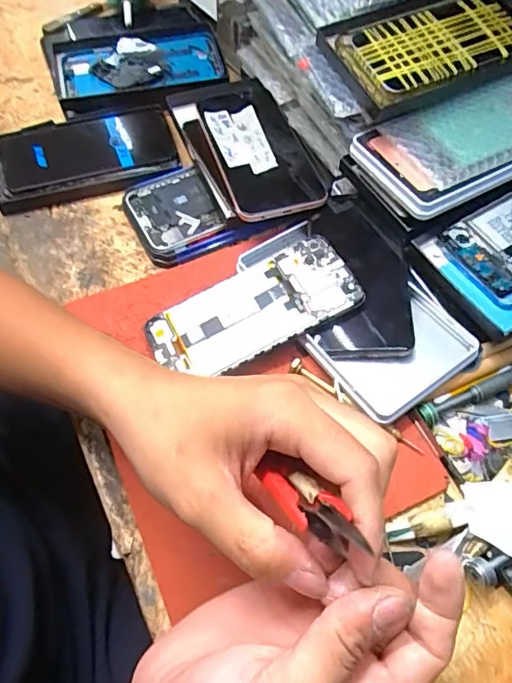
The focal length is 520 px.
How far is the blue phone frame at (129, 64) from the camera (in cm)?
54.7
